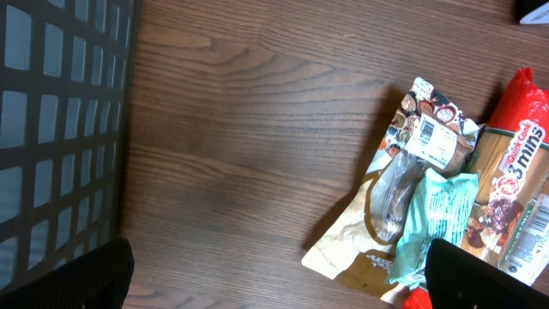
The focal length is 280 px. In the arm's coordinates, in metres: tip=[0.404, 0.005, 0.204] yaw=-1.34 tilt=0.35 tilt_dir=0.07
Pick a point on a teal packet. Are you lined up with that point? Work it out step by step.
Teal packet: at (439, 210)
Going straight down, the gripper lands at: (263, 165)
Gap right in the image ≈ 0.166 m
Gap up in the image ≈ -0.036 m
Image right, in the arm's axes = (cos(yaw), sin(yaw)) = (cos(-1.34), sin(-1.34)) = (0.229, -0.973)
Image up, in the arm's axes = (-sin(yaw), cos(yaw)) = (0.973, 0.229)
Move = gap right × image right + gap up × image up = 0.166 × (0.229, -0.973) + (-0.036) × (0.973, 0.229) = (0.003, -0.170) m
Goal = tip + move = (0.404, 0.005) + (0.003, -0.170) = (0.407, -0.165) m
Length of the move = √(0.003² + (-0.170)²) = 0.170 m
Lined up (within 0.02 m)? 0.170 ≥ 0.02, so no
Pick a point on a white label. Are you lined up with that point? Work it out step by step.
White label: at (433, 140)
Going straight down, the gripper lands at: (263, 165)
Gap right in the image ≈ 0.164 m
Gap up in the image ≈ 0.030 m
Image right, in the arm's axes = (cos(yaw), sin(yaw)) = (cos(-1.34), sin(-1.34)) = (0.229, -0.973)
Image up, in the arm's axes = (-sin(yaw), cos(yaw)) = (0.973, 0.229)
Move = gap right × image right + gap up × image up = 0.164 × (0.229, -0.973) + 0.030 × (0.973, 0.229) = (0.067, -0.153) m
Goal = tip + move = (0.404, 0.005) + (0.067, -0.153) = (0.471, -0.148) m
Length of the move = √(0.067² + (-0.153)²) = 0.167 m
Lined up (within 0.02 m)? 0.167 ≥ 0.02, so no
